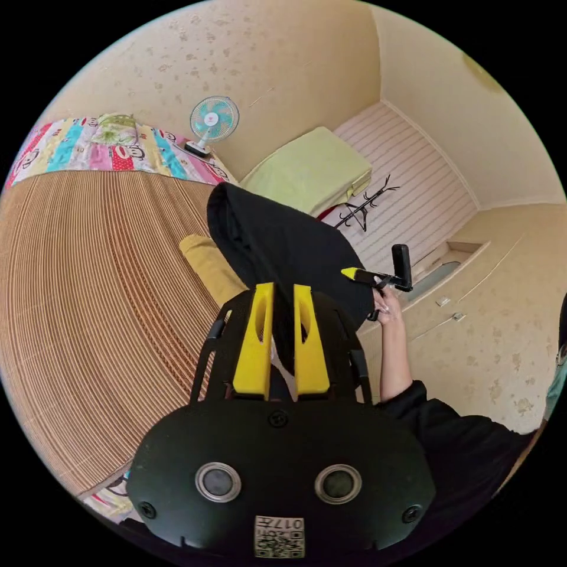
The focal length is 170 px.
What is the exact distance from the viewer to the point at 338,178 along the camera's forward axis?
5.595 ft

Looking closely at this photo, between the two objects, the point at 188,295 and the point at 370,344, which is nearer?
the point at 188,295

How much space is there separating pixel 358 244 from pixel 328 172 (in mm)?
1064

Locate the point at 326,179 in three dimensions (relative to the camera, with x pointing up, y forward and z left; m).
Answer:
(1.310, 1.736, -0.473)

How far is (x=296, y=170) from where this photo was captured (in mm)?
1785

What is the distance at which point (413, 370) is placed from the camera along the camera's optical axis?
741 millimetres

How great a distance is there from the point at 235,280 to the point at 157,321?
262 millimetres

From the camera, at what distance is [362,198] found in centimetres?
201.3

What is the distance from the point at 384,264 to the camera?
2213 millimetres

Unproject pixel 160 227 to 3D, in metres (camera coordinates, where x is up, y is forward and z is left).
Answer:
(0.214, 0.465, 0.441)

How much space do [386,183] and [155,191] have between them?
2.673m

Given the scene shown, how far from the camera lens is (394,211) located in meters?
1.977

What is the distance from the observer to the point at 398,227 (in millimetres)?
2021

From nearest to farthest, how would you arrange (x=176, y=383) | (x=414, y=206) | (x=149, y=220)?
(x=176, y=383) < (x=149, y=220) < (x=414, y=206)

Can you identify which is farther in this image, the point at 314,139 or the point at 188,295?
the point at 314,139

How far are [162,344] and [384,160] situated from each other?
3.070m

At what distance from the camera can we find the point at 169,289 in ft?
1.321

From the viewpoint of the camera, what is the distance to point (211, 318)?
1.535 ft

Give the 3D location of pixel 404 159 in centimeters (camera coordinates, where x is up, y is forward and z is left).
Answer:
(196.4, 168.8, -177.6)

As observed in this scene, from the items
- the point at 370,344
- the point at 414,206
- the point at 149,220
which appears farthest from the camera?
the point at 414,206

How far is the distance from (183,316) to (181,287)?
0.093 m

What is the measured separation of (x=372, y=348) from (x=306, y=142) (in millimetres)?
2496
